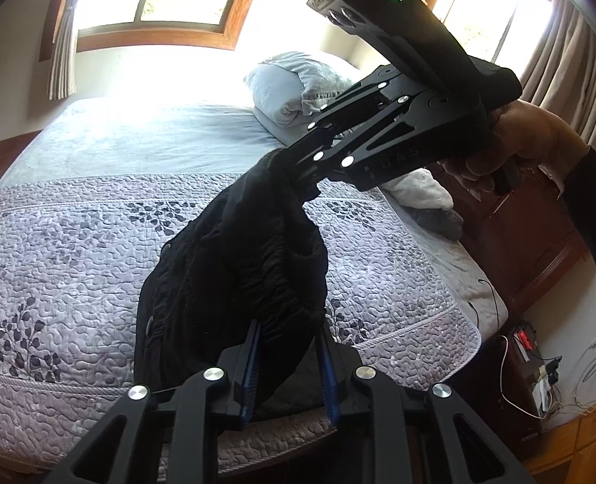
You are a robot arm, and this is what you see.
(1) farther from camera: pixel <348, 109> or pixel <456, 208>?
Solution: pixel <456, 208>
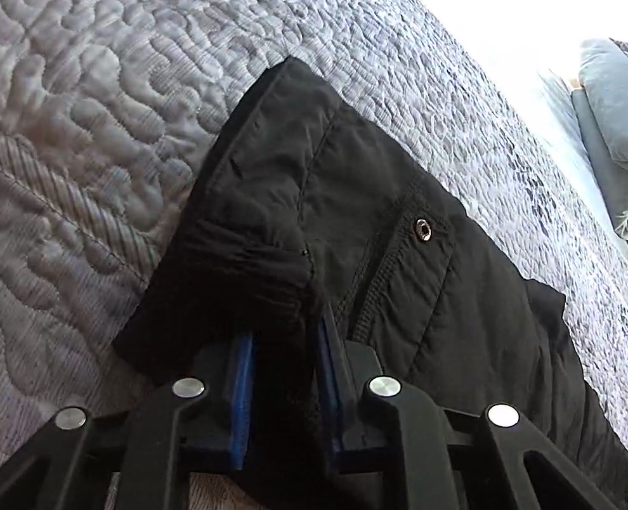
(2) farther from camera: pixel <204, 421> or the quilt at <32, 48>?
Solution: the quilt at <32, 48>
